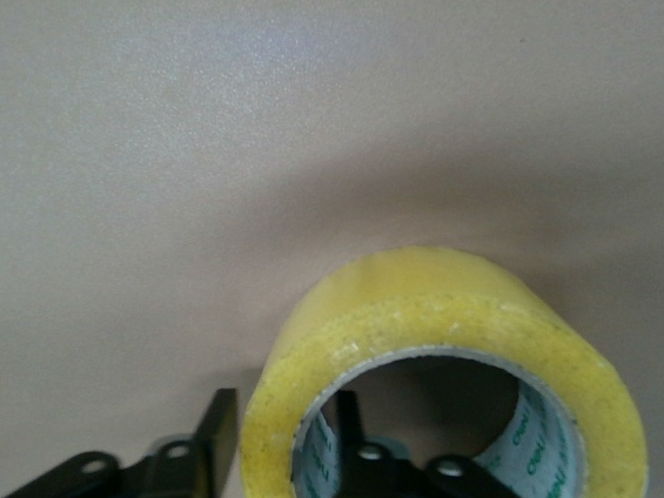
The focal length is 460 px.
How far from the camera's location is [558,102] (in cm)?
14.7

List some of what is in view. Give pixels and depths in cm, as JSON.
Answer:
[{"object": "tape", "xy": [444, 310], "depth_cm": 11.5}]

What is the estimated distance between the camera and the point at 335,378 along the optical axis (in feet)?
0.398

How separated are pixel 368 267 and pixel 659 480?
0.139m

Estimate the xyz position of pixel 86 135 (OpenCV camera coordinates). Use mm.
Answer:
(-92, -42, 166)

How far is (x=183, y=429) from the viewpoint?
0.630ft

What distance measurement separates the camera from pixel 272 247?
0.169 m

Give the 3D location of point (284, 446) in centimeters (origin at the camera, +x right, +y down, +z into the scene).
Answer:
(-1.3, 5.6, 12.8)

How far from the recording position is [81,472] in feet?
0.340

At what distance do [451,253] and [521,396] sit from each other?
63mm

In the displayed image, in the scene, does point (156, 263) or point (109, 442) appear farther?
point (109, 442)

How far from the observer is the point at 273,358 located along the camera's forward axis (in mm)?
133

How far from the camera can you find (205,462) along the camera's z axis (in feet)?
0.389

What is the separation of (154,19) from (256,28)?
0.036 m

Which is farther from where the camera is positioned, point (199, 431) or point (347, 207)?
point (347, 207)

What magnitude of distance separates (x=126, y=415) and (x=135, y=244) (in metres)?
0.077

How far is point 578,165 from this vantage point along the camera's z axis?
0.494 feet
